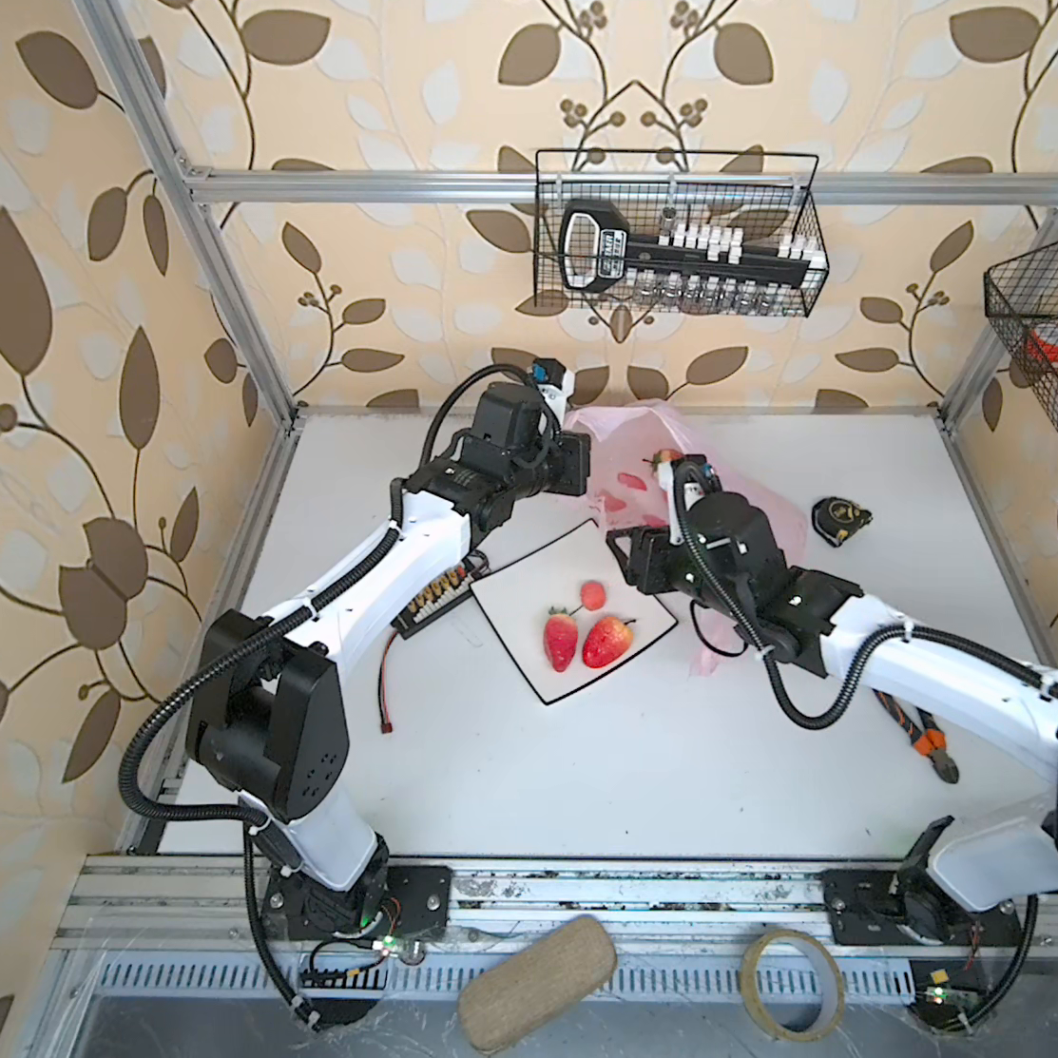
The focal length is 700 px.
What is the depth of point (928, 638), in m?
0.522
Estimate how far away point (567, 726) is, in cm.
88.9
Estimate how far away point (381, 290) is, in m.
1.083
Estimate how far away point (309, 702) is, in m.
0.439
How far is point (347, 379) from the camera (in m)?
1.215
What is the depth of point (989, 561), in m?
1.042
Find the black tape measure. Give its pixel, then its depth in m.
(836, 518), 1.045 m
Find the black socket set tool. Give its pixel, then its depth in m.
(598, 245), 0.856 m
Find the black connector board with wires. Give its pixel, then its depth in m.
(452, 589), 0.997 m
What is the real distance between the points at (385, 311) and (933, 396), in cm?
96.1
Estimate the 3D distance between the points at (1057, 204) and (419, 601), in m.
1.028
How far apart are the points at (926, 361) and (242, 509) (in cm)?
117.6
